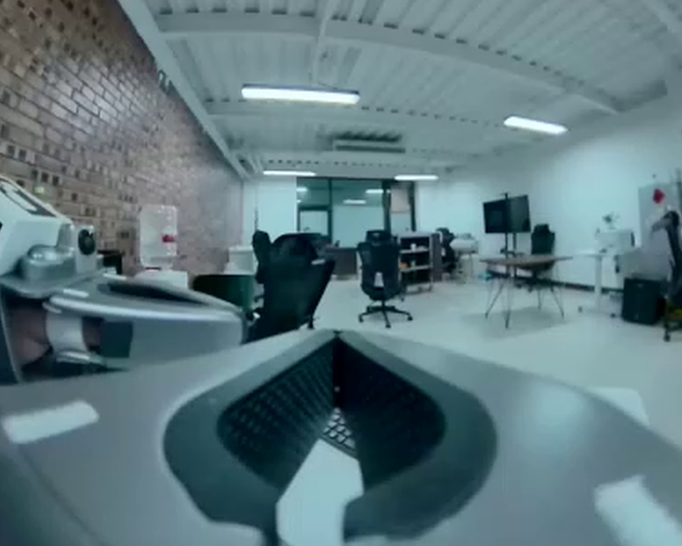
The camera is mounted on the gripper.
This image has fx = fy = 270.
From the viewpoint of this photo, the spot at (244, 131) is 393.0 cm away.
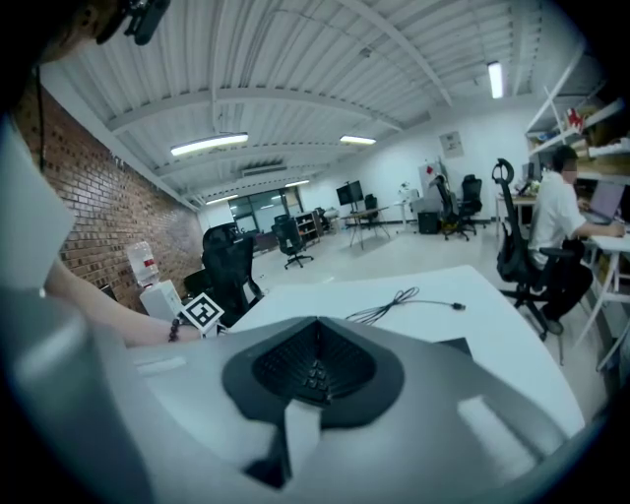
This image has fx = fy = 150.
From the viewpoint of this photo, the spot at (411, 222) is 371.9 cm away.
